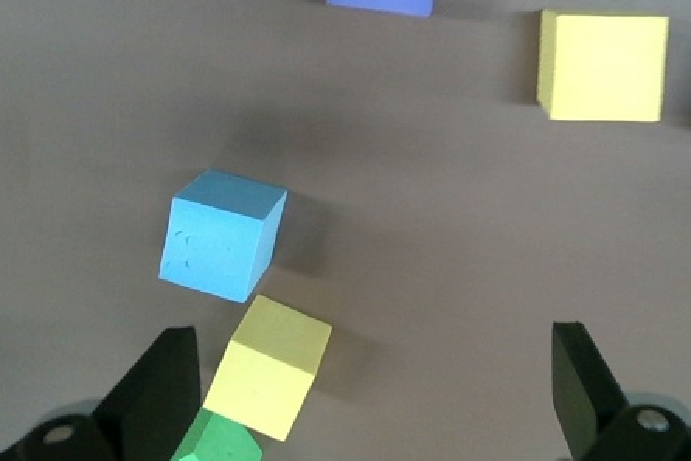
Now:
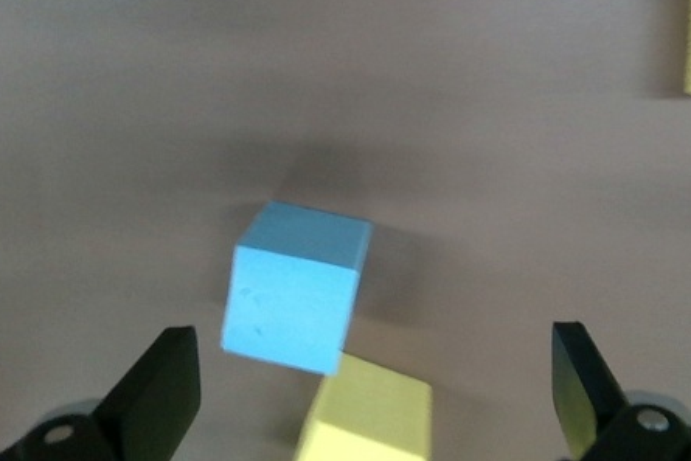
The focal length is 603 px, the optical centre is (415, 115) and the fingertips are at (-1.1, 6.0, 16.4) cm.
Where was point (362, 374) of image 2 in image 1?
[274, 312]
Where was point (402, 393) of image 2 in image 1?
[306, 329]
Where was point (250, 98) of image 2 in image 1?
[195, 86]
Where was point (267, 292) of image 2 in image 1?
[196, 235]
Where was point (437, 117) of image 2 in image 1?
[339, 109]
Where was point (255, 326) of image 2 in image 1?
[185, 261]
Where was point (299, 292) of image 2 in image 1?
[219, 235]
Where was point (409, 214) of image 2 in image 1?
[317, 186]
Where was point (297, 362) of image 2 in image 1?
[215, 290]
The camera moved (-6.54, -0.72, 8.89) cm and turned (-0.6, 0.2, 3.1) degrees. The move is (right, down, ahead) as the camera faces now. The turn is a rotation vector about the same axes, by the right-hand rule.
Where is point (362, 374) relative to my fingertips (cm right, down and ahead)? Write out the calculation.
Same point in image 1: (274, 312)
Lens distortion: small
Without the rotation = (274, 312) rotated by (0.6, -0.2, -3.1) degrees = (283, 313)
Parallax in x = 283 - 362 = -79 px
Pixels from centre = 283 - 415 = -132 px
Depth = (focal length · move right - pixels from centre · move ahead) / parallax = (603 · (-6.54) - (-132) · 8.89) / (-79) = (-3943.62 - (-1173.48)) / (-79) = -2770.14 / (-79) = 35.1 cm
Right of the camera = (x - centre x) · depth / focal length = (362 - 415) · 35.1 / 603 = -3.1 cm
Down from the camera = (y - centre y) · depth / focal length = (374 - 115) · 35.1 / 603 = 15.1 cm
From the fingertips = (right, down, depth) - fingertips = (-3.1, 15.1, 35.1) - (-1.1, 6.0, 16.4) = (-2.0, 9.1, 18.7) cm
Between the fingers? no
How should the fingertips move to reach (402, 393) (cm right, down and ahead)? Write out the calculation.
Same point in image 1: (306, 329)
Lens distortion: small
Without the rotation = (306, 329) rotated by (0.6, -0.2, -3.1) degrees = (316, 328)
Parallax in x = 316 - 402 = -86 px
Pixels from centre = 316 - 415 = -99 px
Depth = (focal length · move right - pixels from centre · move ahead) / parallax = (603 · (-6.54) - (-99) · 8.89) / (-86) = (-3943.62 - (-880.11)) / (-86) = -3063.51 / (-86) = 35.6 cm
Right of the camera = (x - centre x) · depth / focal length = (402 - 415) · 35.6 / 603 = -0.8 cm
Down from the camera = (y - centre y) · depth / focal length = (393 - 115) · 35.6 / 603 = 16.4 cm
From the fingertips = (right, down, depth) - fingertips = (-0.8, 16.4, 35.6) - (-1.1, 6.0, 16.4) = (0.3, 10.4, 19.2) cm
Between the fingers? no
